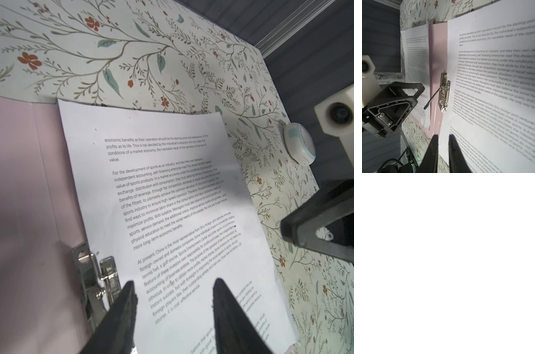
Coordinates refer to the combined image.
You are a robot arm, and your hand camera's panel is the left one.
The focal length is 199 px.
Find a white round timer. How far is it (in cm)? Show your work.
Position in the image: (299, 147)
Edge pixels: (290, 123), (307, 165)
Span in pixels = sqrt((307 - 290)**2 + (165 - 123)**2) = 45 px
Real span ~ 10.9 cm
Distance = focal length * real span / span in pixels = 199 * 10.9 / 45 = 48.2 cm
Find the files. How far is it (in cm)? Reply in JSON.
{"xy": [166, 199], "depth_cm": 19.7}
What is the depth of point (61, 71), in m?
0.173
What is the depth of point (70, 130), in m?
0.155
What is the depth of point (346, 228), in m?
0.164
